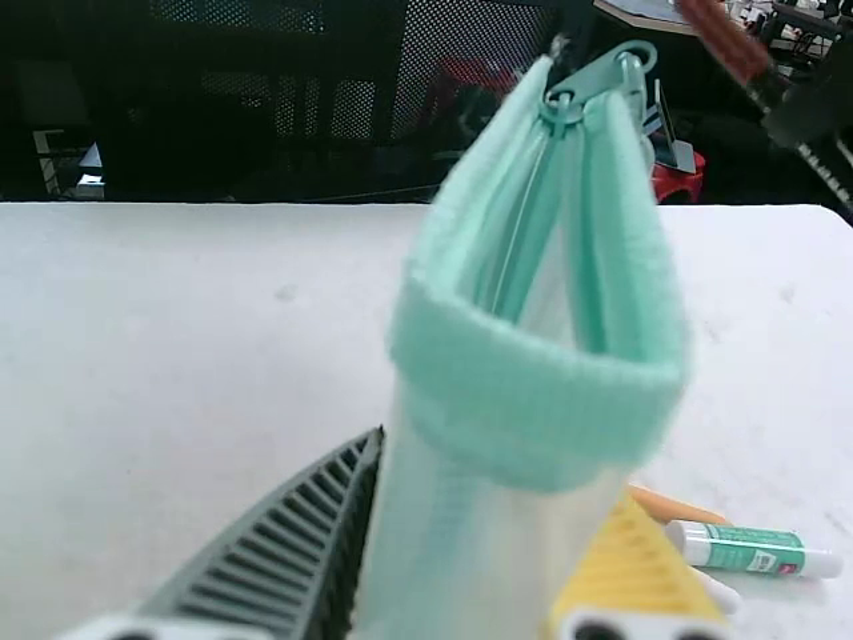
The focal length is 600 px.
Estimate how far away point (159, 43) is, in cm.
54.1
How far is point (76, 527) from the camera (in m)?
0.269
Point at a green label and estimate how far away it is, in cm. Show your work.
Pixel: (753, 550)
Opposite edges: (752, 571), (756, 530)
Size in pixels = √((756 - 752)² + (571 - 530)²) = 41 px
Physical size ≈ 1.9 cm
Depth = focal length · physical size / size in pixels = 600 · 1.9 / 41 = 27.8 cm
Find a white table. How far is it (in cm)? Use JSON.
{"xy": [161, 347], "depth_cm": 36.2}
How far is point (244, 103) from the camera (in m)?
0.606
